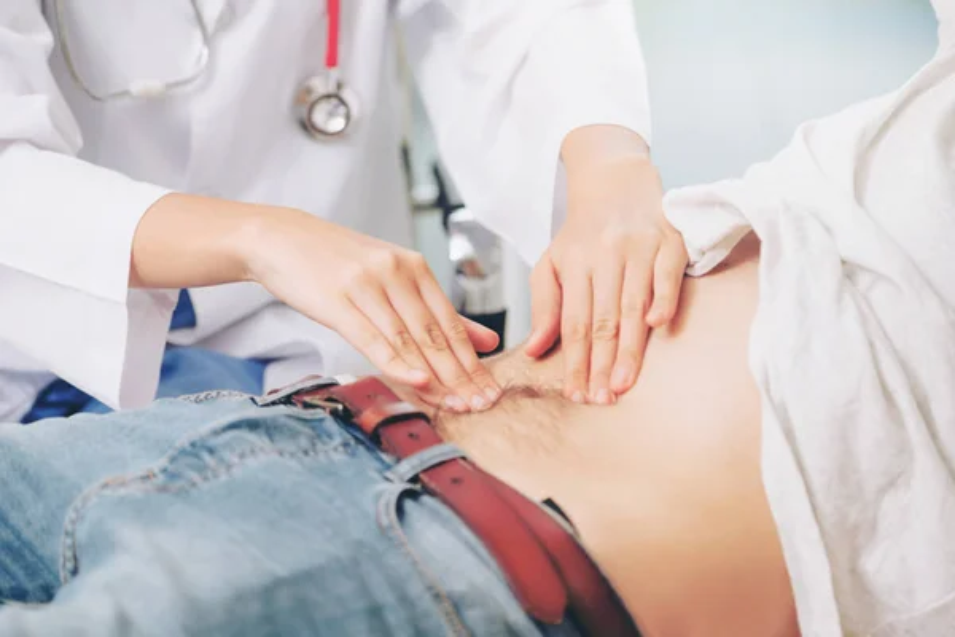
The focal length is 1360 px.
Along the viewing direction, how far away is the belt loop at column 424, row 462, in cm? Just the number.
67.2
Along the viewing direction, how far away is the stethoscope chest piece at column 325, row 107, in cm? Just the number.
104.8
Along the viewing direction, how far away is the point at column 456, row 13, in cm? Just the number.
110.2
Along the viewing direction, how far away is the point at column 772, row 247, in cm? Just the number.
73.0
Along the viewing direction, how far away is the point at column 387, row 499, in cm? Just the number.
64.9
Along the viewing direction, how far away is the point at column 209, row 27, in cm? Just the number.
99.1
